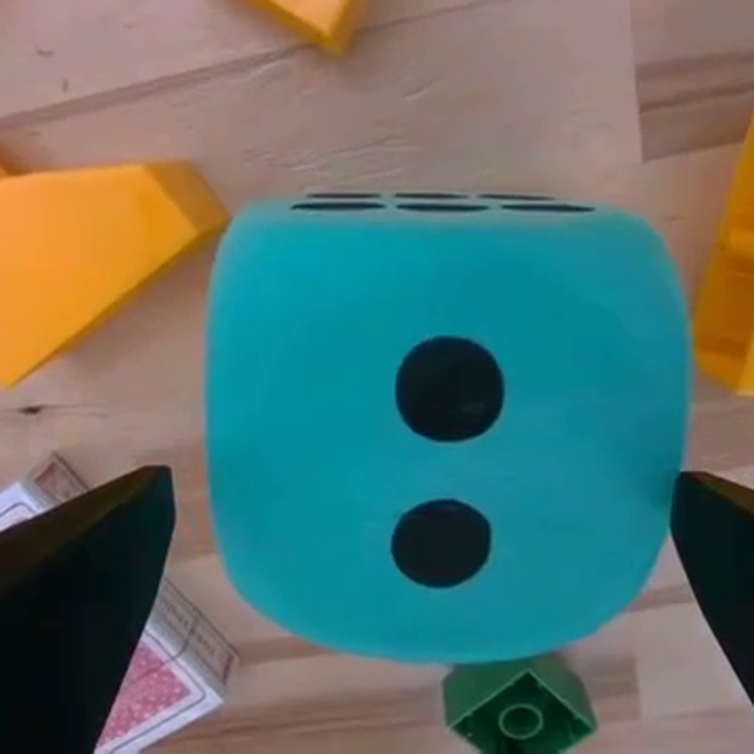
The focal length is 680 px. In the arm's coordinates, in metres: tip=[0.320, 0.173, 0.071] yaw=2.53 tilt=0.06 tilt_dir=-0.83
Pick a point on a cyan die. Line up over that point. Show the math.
Cyan die: pixel (447, 449)
Going straight down, the gripper lands at: (428, 488)
Error right in the image ≈ 0.003 m
Error up in the image ≈ 0.007 m
Image right, in the arm's axes = (cos(yaw), sin(yaw)) = (cos(2.53), sin(2.53)) = (-0.819, 0.574)
Image up, in the arm's axes = (-sin(yaw), cos(yaw)) = (-0.574, -0.819)
Move = error right × image right + error up × image up = 0.003 × (-0.819, 0.574) + 0.007 × (-0.574, -0.819) = (-0.006, -0.004) m
Target = tip + move = (0.320, 0.173) + (-0.006, -0.004) = (0.314, 0.169) m
Distance to move = √((-0.006)² + (-0.004)²) = 0.007 m
Lined up before the move (within 0.02 m)? 0.007 < 0.02, so yes
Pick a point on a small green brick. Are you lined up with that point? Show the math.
Small green brick: pixel (520, 708)
Going straight down, the gripper lands at: (428, 488)
Error right in the image ≈ 0.034 m
Error up in the image ≈ -0.108 m
Image right, in the arm's axes = (cos(yaw), sin(yaw)) = (cos(2.53), sin(2.53)) = (-0.819, 0.574)
Image up, in the arm's axes = (-sin(yaw), cos(yaw)) = (-0.574, -0.819)
Move = error right × image right + error up × image up = 0.034 × (-0.819, 0.574) + (-0.108) × (-0.574, -0.819) = (0.034, 0.108) m
Target = tip + move = (0.320, 0.173) + (0.034, 0.108) = (0.354, 0.281) m
Distance to move = √(0.034² + 0.108²) = 0.113 m
Lined up (within 0.02 m)? 0.113 ≥ 0.02, so no
